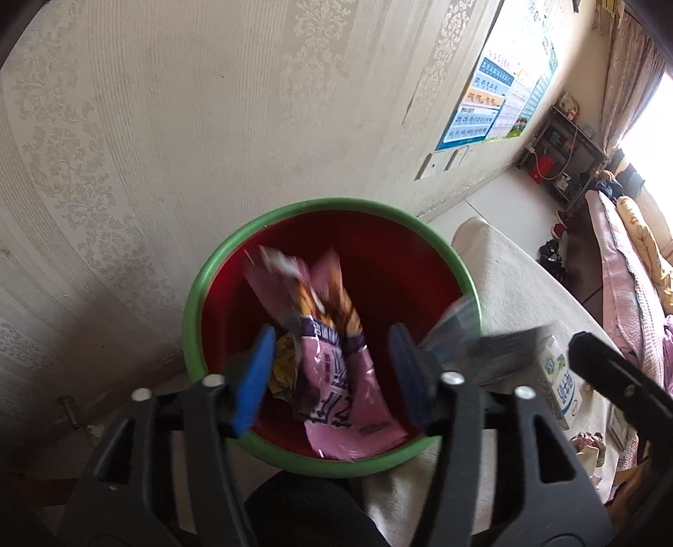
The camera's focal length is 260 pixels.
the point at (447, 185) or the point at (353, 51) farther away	point at (447, 185)
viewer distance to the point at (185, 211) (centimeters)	26
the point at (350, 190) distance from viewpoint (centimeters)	47
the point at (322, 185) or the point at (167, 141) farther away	point at (322, 185)
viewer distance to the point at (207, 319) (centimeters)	19
